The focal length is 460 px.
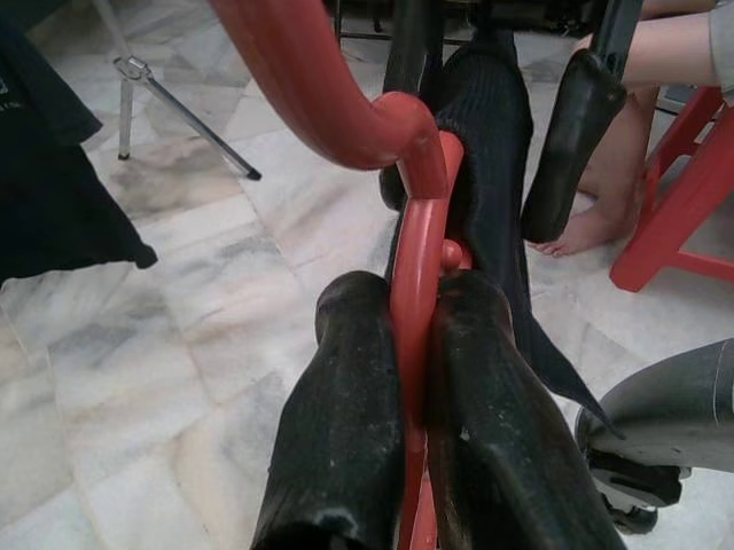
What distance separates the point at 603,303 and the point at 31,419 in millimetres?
1146

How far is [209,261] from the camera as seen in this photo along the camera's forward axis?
106.1 cm

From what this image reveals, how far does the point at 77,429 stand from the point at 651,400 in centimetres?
94.8

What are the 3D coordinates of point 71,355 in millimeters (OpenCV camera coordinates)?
(-616, 158, 958)

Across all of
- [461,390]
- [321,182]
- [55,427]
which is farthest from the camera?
[321,182]

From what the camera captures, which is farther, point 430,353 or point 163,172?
point 163,172

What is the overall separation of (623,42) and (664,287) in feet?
3.120

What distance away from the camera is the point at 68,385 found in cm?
92.2

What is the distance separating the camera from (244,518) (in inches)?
30.23

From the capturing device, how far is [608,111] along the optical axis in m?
0.132

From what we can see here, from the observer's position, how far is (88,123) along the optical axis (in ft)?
2.272

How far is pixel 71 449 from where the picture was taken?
0.849 m

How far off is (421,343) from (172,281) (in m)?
1.062

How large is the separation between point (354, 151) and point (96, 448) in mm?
986

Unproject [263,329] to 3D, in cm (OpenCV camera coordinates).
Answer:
(-21.3, 10.2, 95.5)

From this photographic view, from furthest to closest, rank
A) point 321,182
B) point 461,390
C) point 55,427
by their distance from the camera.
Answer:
point 321,182
point 55,427
point 461,390

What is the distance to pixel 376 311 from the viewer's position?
7.5 centimetres

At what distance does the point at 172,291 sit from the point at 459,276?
1.039 meters

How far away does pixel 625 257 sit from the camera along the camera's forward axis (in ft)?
2.943

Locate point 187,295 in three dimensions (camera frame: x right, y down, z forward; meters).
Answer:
(-0.394, 0.033, 1.016)

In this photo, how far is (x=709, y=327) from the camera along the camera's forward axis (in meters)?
0.866

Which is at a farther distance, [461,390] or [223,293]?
[223,293]

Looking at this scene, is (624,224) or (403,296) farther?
(624,224)
